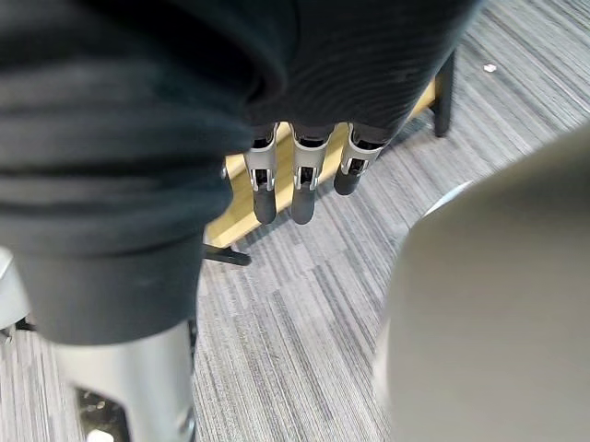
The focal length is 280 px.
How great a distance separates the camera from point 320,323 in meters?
0.596

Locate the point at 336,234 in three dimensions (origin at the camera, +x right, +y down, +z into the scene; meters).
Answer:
(0.109, 0.005, 0.619)

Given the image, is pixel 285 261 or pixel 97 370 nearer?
pixel 97 370

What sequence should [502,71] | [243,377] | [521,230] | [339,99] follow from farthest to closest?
1. [243,377]
2. [502,71]
3. [521,230]
4. [339,99]

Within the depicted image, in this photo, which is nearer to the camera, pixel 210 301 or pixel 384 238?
pixel 384 238

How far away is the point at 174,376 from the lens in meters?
0.056

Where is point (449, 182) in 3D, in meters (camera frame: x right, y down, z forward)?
(0.312, -0.095, 0.535)

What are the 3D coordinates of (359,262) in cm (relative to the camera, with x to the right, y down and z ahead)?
(15.1, 6.5, 58.4)

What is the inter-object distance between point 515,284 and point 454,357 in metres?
0.053

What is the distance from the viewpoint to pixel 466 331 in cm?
15.7

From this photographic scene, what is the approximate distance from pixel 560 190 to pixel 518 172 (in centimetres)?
3.5

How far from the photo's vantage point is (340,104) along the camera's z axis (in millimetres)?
75

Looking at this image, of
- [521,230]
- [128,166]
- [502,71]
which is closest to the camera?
[128,166]

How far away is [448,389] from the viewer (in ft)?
0.540

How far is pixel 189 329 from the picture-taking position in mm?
62

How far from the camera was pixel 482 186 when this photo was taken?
7.45 inches

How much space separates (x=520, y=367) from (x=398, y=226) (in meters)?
0.444

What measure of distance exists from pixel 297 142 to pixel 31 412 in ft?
4.807

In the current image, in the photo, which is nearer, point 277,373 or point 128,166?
point 128,166

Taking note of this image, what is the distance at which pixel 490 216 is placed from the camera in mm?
165

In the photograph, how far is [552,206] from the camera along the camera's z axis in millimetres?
147

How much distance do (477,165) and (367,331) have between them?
0.378 meters

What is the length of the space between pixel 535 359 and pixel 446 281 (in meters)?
0.054
